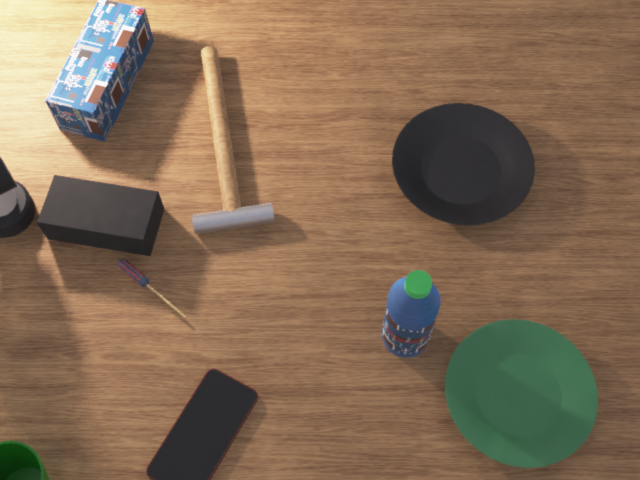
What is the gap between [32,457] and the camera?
1.008 metres

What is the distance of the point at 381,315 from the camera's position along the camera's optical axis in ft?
3.719

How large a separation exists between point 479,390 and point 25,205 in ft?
2.138

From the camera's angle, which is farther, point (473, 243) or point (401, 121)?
point (401, 121)

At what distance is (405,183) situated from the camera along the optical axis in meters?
1.199

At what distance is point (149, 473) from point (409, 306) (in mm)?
374

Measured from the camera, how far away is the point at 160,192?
1216 mm

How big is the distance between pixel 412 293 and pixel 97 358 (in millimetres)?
428

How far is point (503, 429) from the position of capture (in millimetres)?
1063

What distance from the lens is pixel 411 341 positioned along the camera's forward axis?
1.051 meters

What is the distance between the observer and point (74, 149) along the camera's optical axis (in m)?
1.248

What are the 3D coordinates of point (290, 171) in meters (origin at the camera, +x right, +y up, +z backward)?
(-0.042, 0.098, -1.230)

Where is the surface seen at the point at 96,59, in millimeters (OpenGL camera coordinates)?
(-319, 257, -1226)

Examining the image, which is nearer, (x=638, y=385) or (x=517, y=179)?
(x=638, y=385)

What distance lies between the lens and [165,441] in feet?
3.458

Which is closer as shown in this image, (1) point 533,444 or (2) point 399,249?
(1) point 533,444

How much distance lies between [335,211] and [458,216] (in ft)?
0.557
